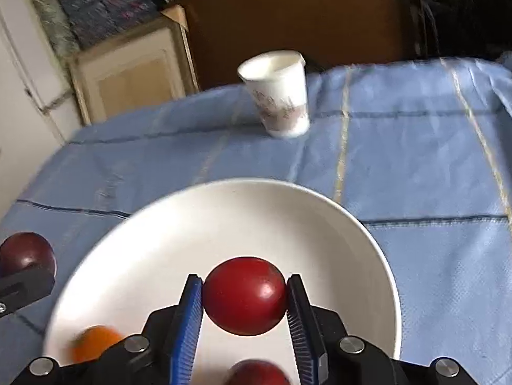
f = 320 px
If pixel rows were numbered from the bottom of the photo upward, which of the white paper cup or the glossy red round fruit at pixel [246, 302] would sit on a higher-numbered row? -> The white paper cup
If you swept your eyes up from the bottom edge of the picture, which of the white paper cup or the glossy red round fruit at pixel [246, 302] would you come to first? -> The glossy red round fruit
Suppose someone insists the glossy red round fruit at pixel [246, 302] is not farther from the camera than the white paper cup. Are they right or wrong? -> Right
